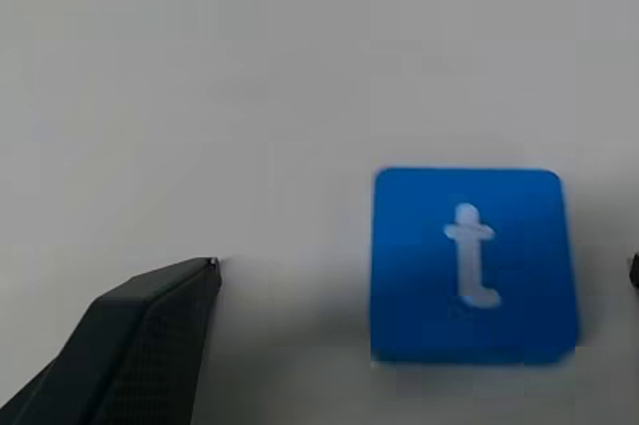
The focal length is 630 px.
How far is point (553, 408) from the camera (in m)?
0.101
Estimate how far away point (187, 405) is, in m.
0.083
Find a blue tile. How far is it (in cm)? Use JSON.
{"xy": [472, 267], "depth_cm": 10.4}
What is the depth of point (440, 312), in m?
0.101
